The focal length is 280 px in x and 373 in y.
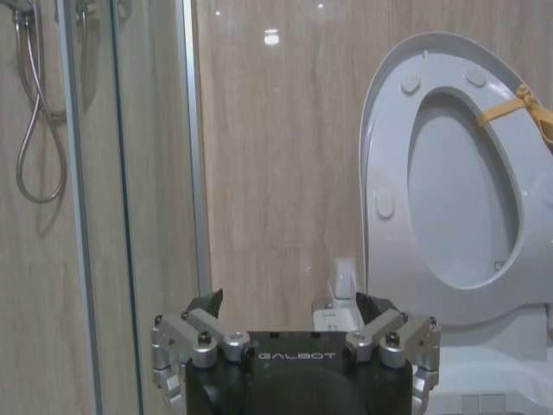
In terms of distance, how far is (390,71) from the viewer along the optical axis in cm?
60.3

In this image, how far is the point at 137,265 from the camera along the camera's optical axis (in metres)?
0.484

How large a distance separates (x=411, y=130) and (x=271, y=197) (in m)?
0.413

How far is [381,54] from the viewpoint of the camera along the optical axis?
830 millimetres

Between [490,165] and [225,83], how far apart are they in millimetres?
689

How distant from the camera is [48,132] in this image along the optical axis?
85.8cm

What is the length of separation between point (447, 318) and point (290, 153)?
0.513m

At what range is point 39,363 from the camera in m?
0.896

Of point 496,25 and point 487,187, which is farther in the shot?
point 496,25

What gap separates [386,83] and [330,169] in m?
0.276

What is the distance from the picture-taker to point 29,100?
85.7cm

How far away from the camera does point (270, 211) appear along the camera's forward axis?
83.6 centimetres

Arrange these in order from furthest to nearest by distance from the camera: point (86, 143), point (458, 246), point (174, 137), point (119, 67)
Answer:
1. point (174, 137)
2. point (458, 246)
3. point (119, 67)
4. point (86, 143)

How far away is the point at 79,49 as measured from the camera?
0.419 m

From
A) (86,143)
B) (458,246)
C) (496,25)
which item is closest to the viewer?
(86,143)

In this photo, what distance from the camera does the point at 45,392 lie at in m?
0.895

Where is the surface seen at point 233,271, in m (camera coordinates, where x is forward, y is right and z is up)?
(0.835, -0.131, -0.136)

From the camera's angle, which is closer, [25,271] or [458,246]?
[458,246]

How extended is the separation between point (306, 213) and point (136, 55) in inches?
20.42

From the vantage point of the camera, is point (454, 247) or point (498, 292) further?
point (454, 247)

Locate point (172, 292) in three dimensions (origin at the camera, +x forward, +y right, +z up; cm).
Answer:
(68.2, -25.7, -15.1)

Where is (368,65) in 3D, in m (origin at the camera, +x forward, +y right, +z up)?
(0.832, 0.272, 0.325)

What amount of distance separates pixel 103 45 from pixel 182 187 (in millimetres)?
337
